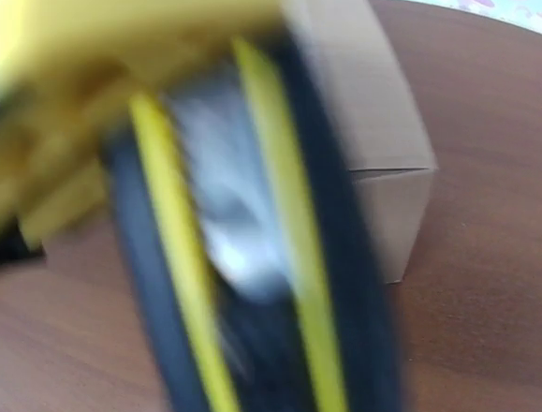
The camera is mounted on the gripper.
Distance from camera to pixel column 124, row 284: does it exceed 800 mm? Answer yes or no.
no
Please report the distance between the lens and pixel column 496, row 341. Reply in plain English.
Pixel column 496, row 341 appears at a camera distance of 258 mm.
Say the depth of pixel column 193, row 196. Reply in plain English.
Judging by eye, pixel column 193, row 196 is 46 mm from the camera.
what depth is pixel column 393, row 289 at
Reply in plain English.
The range from the camera to pixel column 393, row 289 is 298 mm.
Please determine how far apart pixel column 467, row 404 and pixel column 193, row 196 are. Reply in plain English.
The real-world distance between pixel column 467, row 404 and pixel column 193, row 196 is approximately 291 mm.
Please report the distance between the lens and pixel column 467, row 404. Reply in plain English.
In camera coordinates, pixel column 467, row 404 has a depth of 241 mm.
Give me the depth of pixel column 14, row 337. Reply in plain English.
The z-distance from the camera to pixel column 14, row 337 is 347 mm.
